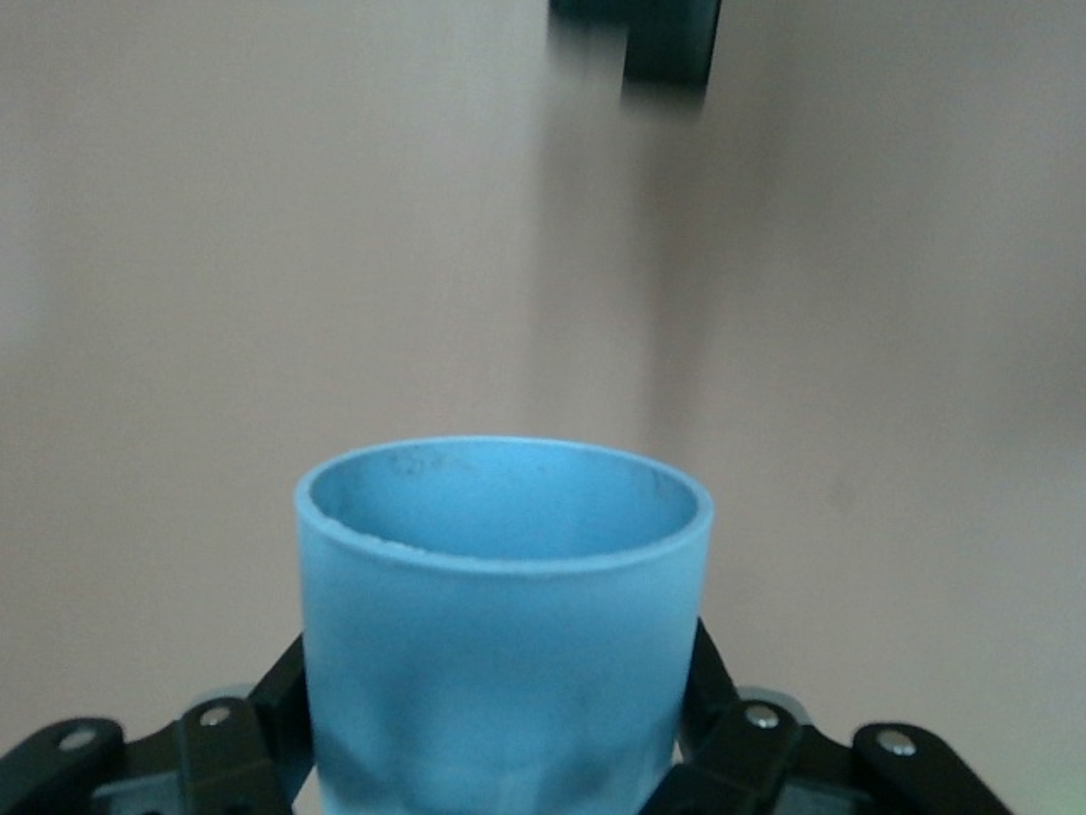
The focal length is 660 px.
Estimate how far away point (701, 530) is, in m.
0.120
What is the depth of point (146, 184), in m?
0.433
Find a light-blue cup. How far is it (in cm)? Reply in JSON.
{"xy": [503, 586], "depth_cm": 9.0}
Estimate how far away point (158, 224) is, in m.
0.438
